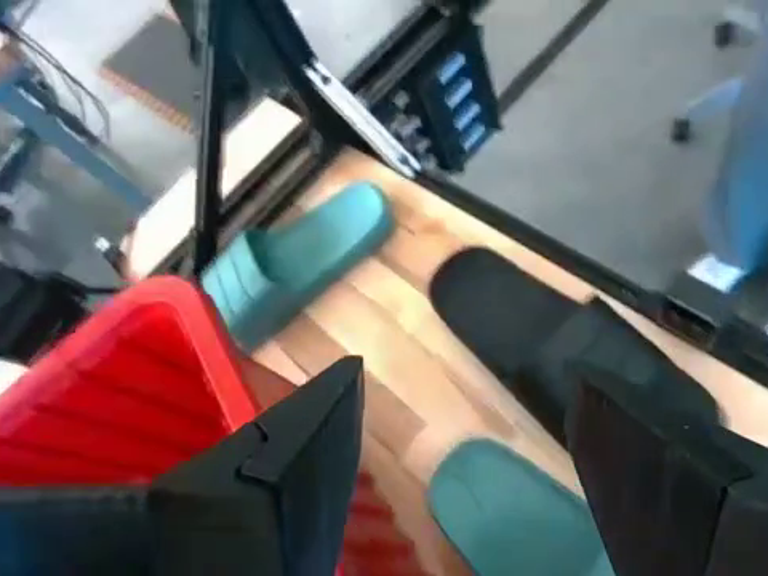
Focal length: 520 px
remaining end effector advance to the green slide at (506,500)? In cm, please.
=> 20.6
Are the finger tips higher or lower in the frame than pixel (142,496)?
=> higher
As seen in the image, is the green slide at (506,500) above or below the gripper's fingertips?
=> below
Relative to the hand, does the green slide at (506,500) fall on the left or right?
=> right
